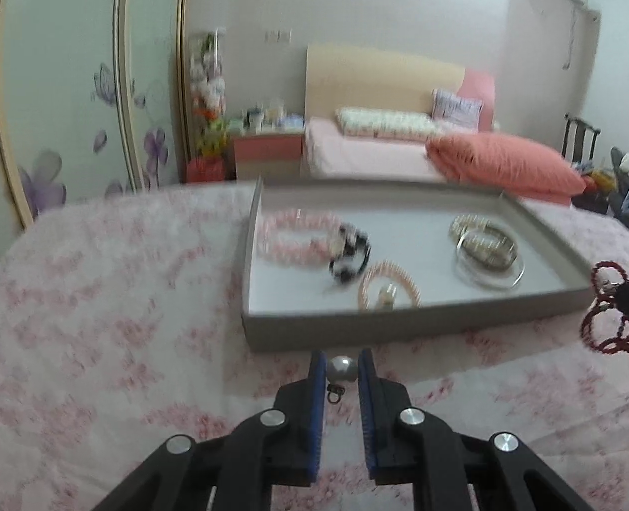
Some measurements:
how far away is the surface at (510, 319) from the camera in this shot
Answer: 0.198 m
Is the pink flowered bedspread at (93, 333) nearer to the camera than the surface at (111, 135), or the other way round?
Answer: The pink flowered bedspread at (93, 333)
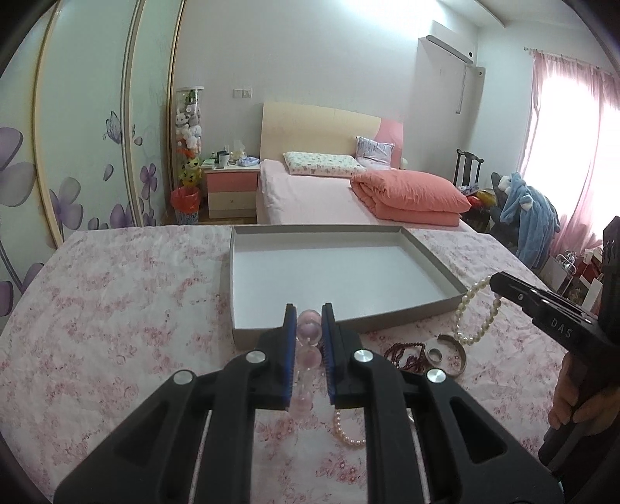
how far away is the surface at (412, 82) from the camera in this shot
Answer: 1.936 m
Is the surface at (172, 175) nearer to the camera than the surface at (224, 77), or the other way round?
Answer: The surface at (224, 77)
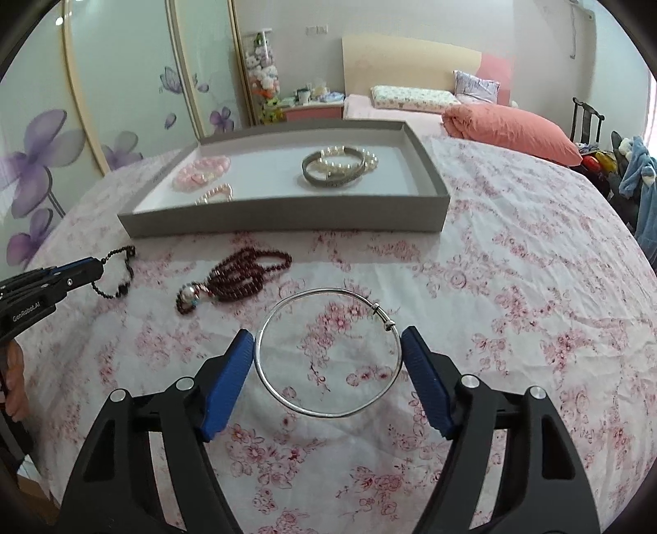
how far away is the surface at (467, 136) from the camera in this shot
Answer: 0.919 m
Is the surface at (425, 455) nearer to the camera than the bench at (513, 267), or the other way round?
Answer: The surface at (425, 455)
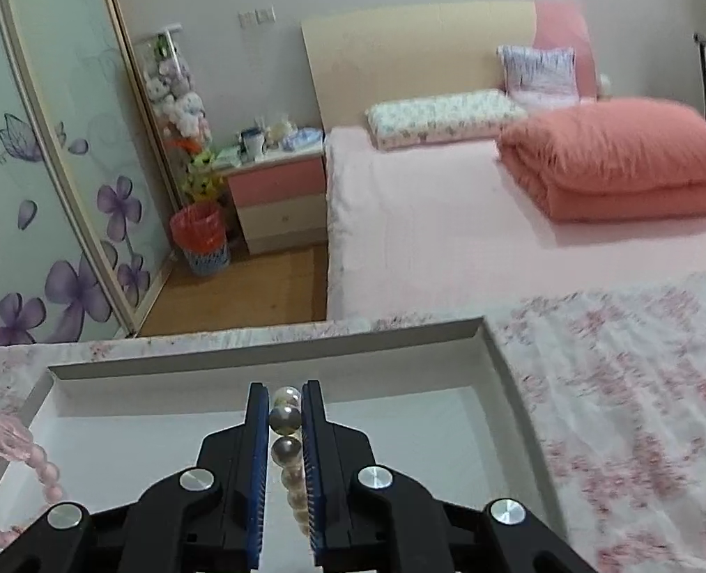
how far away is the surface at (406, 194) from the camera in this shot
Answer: 1.271 m
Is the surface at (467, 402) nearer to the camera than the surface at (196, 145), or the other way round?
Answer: The surface at (467, 402)
